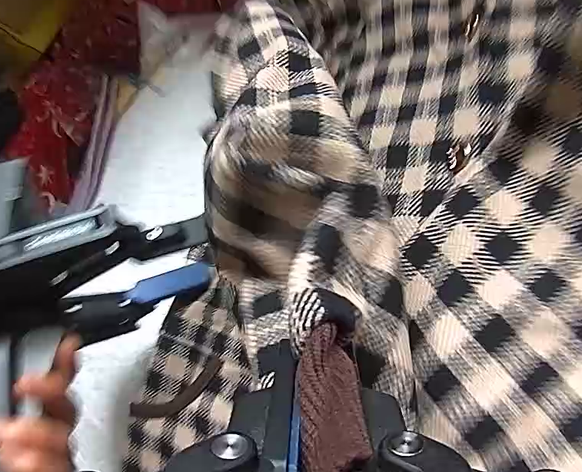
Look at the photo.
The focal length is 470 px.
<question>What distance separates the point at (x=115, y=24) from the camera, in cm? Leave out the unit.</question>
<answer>73.8</answer>
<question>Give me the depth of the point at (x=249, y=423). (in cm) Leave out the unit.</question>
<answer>9.2</answer>
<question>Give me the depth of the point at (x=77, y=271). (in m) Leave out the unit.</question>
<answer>0.191</answer>
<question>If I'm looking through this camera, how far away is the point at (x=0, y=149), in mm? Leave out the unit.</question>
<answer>863</answer>
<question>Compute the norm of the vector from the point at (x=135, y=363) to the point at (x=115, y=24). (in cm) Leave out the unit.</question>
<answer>64.4</answer>
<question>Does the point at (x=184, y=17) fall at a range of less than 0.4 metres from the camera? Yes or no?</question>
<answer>No</answer>
